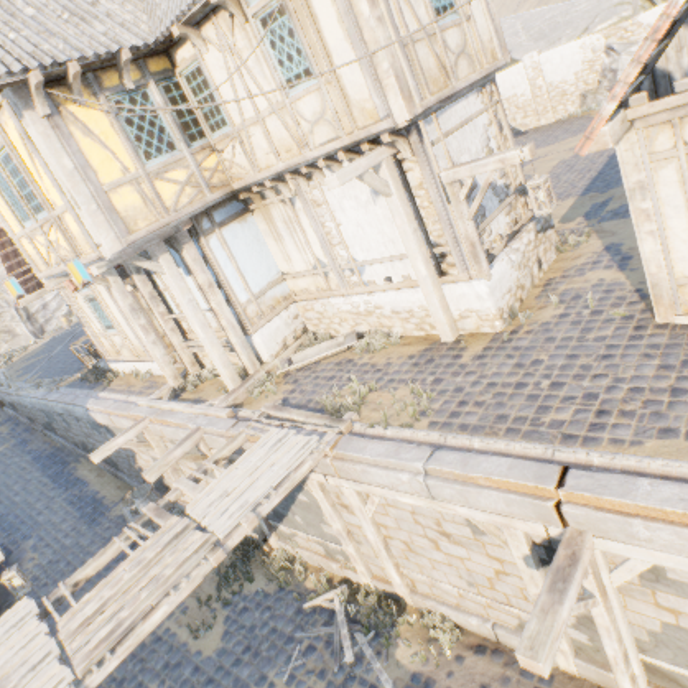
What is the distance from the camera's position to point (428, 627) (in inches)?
352

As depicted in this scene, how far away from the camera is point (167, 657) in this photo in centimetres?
1067

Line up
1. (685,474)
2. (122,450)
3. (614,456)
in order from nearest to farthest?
(685,474), (614,456), (122,450)

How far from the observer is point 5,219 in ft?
36.5

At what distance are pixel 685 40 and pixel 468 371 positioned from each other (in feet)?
17.0

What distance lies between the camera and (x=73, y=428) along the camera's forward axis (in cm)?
1815

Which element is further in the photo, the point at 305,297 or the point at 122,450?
the point at 122,450

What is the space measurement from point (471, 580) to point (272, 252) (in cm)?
799

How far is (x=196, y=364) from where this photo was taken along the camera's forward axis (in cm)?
1392

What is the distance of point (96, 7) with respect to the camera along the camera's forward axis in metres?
9.39

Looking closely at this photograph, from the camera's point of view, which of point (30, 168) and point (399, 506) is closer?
point (399, 506)

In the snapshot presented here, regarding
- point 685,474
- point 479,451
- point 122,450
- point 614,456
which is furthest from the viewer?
point 122,450

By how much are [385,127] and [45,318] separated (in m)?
45.6

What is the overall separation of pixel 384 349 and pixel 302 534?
408 cm

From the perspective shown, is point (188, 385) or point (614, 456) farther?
point (188, 385)

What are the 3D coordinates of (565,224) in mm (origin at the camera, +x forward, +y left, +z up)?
(12663, -5325, 2894)

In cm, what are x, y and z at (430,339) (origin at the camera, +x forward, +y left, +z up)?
(1035, -168, 10)

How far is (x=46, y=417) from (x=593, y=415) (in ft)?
63.8

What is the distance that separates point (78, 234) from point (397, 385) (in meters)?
6.40

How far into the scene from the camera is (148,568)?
729cm

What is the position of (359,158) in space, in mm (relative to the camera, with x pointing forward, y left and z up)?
(8348, -246, 2994)

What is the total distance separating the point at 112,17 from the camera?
9337 millimetres

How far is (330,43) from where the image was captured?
7767mm
